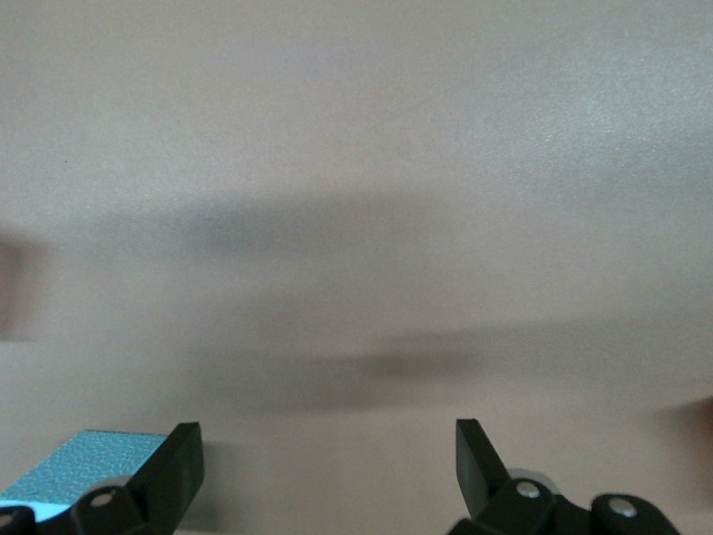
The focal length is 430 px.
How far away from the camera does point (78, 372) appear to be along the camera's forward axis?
0.258 metres

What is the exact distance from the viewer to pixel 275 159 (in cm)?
21.4

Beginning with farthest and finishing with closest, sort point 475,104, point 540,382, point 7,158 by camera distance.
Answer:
point 7,158 > point 540,382 > point 475,104

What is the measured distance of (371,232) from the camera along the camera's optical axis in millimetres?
214

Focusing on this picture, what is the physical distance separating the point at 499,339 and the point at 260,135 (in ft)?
0.513

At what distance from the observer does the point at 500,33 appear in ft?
0.617

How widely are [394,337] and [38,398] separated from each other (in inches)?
8.98

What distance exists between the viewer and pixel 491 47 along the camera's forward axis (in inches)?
7.46

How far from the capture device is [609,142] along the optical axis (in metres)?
0.190

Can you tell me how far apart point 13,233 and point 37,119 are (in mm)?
67

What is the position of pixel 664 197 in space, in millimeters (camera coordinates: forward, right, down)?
(191, 137, -32)

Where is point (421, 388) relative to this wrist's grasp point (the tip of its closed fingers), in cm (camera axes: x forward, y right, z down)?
(6.2, 4.4, 0.3)

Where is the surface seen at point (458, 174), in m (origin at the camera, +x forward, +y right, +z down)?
(0.202, 0.047, -0.045)

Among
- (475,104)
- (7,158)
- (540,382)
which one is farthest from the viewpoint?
(7,158)

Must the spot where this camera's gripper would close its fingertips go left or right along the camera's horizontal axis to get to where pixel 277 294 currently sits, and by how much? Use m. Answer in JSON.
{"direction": "left", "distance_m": 0.032}

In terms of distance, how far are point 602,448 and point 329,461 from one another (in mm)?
145

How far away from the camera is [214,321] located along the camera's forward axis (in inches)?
9.33

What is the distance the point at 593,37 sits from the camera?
0.183 metres

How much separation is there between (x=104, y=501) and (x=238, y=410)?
0.148 metres

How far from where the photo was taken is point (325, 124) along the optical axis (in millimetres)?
207

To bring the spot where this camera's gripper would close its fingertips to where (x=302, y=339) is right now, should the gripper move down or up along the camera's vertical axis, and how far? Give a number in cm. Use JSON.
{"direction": "up", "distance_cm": 2.2}

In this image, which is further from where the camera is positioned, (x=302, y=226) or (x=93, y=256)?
(x=93, y=256)

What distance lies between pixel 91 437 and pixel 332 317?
17.0 cm

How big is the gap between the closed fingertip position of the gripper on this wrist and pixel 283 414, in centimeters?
8.7

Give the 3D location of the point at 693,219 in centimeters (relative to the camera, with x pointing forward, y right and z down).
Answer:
(19.1, 15.0, -2.3)

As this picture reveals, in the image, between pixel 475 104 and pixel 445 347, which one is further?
pixel 445 347
